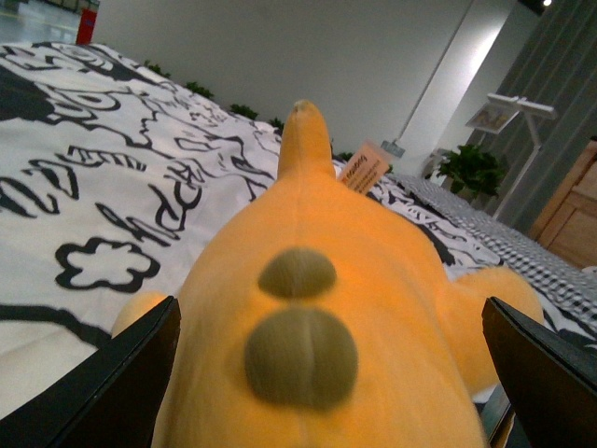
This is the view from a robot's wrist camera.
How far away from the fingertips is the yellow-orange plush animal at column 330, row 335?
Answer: 0.019 m, roughly.
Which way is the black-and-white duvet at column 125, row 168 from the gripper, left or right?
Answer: Left, I think.
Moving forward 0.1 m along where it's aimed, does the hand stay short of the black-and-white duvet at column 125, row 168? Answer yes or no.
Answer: yes
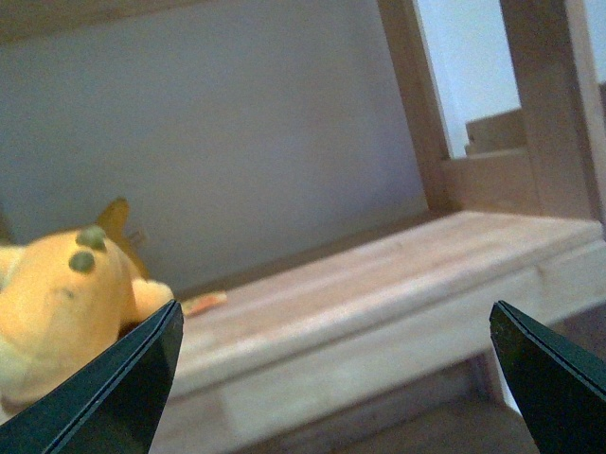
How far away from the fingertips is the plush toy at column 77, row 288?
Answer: 0.220 m, roughly.
